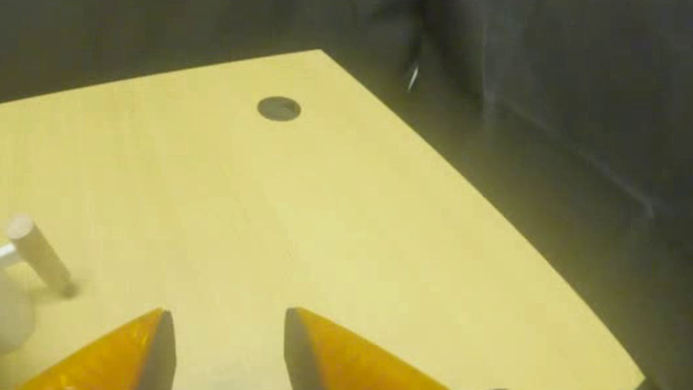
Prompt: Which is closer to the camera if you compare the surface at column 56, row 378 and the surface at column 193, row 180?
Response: the surface at column 56, row 378

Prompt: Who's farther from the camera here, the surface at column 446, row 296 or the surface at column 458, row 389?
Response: the surface at column 446, row 296

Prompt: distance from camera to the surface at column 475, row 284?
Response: 14.9 inches

